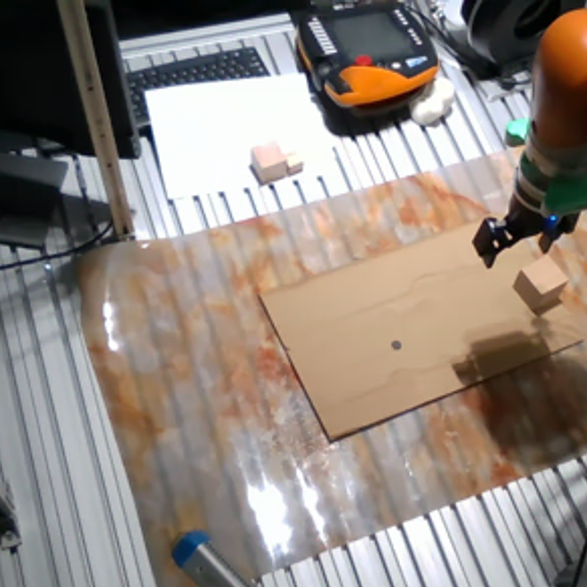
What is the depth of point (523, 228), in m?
1.26
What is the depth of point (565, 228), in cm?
131.1
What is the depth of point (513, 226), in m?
1.25
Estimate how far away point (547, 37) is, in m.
0.99
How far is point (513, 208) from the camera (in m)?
1.23
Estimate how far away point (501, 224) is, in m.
1.24
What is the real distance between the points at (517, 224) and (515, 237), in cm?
2.4
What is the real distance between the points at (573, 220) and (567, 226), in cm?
1.7
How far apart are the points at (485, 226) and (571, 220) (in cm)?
13.1
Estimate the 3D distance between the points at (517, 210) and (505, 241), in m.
0.06
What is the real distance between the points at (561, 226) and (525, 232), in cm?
8.8
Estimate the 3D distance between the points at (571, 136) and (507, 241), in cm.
25.6
